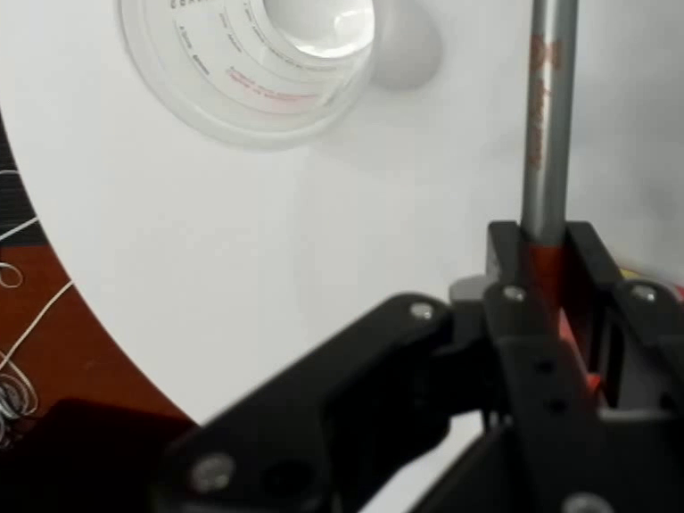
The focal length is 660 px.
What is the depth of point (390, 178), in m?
0.354
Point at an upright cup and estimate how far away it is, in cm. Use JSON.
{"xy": [241, 21], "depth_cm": 29.9}
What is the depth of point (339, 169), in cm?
35.6
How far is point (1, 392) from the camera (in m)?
1.551
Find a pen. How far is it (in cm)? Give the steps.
Location: (552, 81)
Edge pixels: (526, 112), (570, 115)
Apparent size = √((570 - 526)² + (115 - 112)²) = 44 px
Physical size ≈ 1.1 cm
Depth = focal length · physical size / apparent size = 660 · 1.1 / 44 = 16.5 cm
